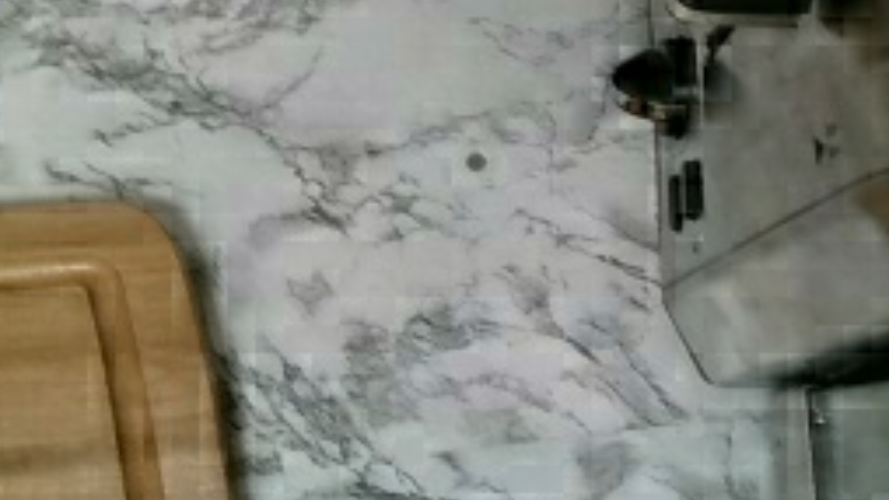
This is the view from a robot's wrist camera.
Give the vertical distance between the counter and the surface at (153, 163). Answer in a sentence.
Measured up from the counter, the surface at (153, 163) is at 0.0 cm.
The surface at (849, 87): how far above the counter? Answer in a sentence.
Measured up from the counter, the surface at (849, 87) is at 15.3 cm.
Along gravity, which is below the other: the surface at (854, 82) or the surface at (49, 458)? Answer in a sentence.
The one that's lower is the surface at (49, 458).
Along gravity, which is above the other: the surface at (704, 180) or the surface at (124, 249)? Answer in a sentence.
Of the surface at (704, 180) and the surface at (124, 249), the surface at (704, 180) is higher.
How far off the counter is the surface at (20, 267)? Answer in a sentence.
Measured up from the counter, the surface at (20, 267) is at 1.9 cm.
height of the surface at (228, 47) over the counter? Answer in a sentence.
Relative to the counter, the height of the surface at (228, 47) is 0.0 cm.
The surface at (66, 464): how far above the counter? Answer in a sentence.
Relative to the counter, the height of the surface at (66, 464) is 1.9 cm.
